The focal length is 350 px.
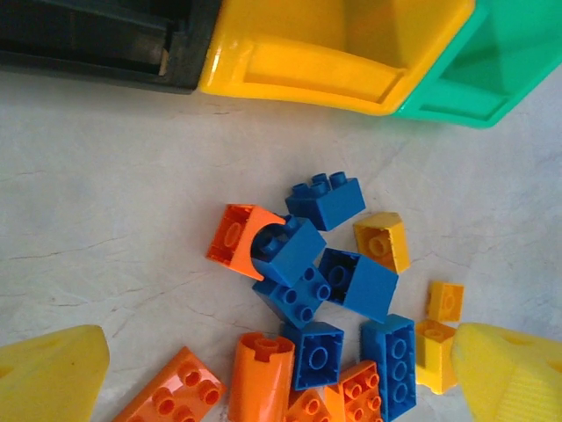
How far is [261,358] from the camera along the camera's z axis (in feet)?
0.576

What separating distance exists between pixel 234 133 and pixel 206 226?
0.173 ft

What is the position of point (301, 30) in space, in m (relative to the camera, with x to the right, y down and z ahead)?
(0.015, -0.107, 0.202)

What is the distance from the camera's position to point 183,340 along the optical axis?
0.580ft

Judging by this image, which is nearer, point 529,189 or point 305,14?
point 305,14

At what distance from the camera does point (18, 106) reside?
0.448 feet

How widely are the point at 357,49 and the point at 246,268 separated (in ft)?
0.497

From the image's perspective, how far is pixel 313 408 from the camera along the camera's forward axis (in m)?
0.197

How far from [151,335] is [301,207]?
4.01 inches

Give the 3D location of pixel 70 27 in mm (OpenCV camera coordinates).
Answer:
(-67, -60, 111)

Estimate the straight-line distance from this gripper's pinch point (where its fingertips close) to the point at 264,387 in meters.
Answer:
0.093

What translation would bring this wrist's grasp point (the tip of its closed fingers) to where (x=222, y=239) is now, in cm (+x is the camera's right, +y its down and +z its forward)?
(-2.9, -2.1, 8.7)

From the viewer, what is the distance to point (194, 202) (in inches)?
6.98

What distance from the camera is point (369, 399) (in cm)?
22.2

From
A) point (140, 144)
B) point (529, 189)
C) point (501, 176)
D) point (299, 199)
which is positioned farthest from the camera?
point (529, 189)

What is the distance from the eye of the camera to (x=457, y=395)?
319 mm

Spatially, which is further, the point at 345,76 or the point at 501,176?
the point at 501,176

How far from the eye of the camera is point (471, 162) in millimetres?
315

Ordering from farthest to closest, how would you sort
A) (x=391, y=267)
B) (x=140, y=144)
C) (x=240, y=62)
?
(x=391, y=267)
(x=140, y=144)
(x=240, y=62)

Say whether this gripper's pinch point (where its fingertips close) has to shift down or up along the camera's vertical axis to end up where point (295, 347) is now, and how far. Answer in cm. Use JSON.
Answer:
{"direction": "down", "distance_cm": 4.0}

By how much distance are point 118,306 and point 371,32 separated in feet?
0.667

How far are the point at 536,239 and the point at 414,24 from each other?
0.342 m

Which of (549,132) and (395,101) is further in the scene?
(549,132)

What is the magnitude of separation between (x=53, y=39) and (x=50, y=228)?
0.074 metres

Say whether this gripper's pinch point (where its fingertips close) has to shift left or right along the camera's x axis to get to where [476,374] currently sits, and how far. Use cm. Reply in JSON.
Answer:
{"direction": "right", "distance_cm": 4.8}

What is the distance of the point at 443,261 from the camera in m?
0.296

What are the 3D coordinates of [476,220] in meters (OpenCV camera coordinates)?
(0.189, 0.008, 0.323)
